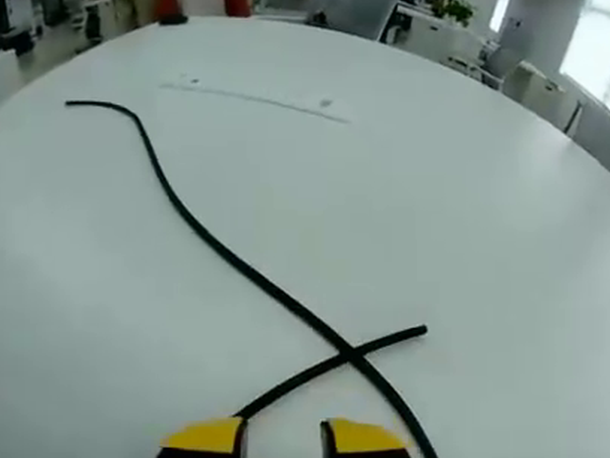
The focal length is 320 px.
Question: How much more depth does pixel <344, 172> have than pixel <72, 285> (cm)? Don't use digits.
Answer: Twelve centimetres

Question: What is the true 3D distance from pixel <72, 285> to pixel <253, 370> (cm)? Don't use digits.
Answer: Fifteen centimetres

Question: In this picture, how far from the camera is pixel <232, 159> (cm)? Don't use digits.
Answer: Thirty centimetres

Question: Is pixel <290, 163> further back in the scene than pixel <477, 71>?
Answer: No

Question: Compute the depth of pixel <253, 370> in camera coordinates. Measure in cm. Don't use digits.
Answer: Seventeen centimetres

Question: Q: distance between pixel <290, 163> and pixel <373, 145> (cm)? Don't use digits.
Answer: Eleven centimetres

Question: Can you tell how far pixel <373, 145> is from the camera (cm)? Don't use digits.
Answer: Thirty-five centimetres

